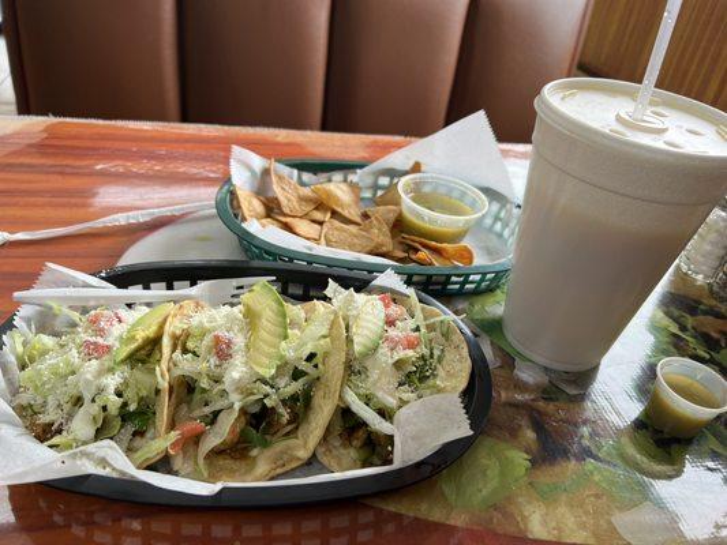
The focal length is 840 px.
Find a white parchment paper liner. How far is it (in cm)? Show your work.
Position in the image: (434, 154)
Opposite edges: (235, 184), (502, 160)
Span in the image = √((502 − 235)² + (184 − 160)²) = 268 px
Actual span ≈ 23.6 cm
Distance = focal length × actual span / span in the image = 840 × 23.6 / 268 = 74.0 cm
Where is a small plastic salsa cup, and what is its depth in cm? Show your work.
Position in the image: (439, 206)
Opposite edges: (401, 199), (483, 214)
Span in the image = √((483 − 401)² + (214 − 199)²) = 83 px
Actual span ≈ 6.9 cm
Distance = focal length × actual span / span in the image = 840 × 6.9 / 83 = 69.8 cm
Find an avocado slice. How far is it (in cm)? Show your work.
Position in the image: (265, 327)
Opposite edges: (263, 282), (268, 376)
Span in the image = √((268 − 263)² + (376 − 282)²) = 94 px
Actual span ≈ 5.6 cm
Distance = focal length × actual span / span in the image = 840 × 5.6 / 94 = 50.0 cm
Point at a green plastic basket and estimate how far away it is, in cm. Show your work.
Position in the image: (409, 274)
Opposite edges: (218, 211), (510, 258)
Span in the image = √((510 − 218)² + (258 − 211)²) = 296 px
Actual span ≈ 21.2 cm
Distance = focal length × actual span / span in the image = 840 × 21.2 / 296 = 60.2 cm
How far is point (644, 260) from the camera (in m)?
0.500
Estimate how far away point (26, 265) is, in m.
0.579
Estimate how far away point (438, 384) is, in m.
0.499
